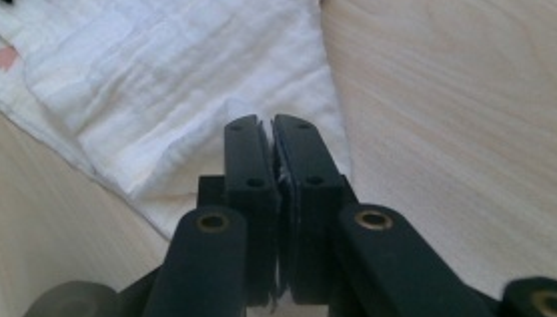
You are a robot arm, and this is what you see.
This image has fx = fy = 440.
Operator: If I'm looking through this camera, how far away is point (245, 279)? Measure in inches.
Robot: Point (245, 279) sits about 2.4 inches away.
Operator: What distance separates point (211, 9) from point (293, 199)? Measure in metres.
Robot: Approximately 0.116 metres.
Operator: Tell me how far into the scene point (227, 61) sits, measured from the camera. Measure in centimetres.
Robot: Its depth is about 16.3 centimetres.
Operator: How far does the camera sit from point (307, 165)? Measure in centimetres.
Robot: I'd estimate 8.5 centimetres.
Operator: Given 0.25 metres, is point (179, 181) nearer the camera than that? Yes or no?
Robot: Yes.
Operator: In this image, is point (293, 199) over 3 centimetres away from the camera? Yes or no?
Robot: Yes.
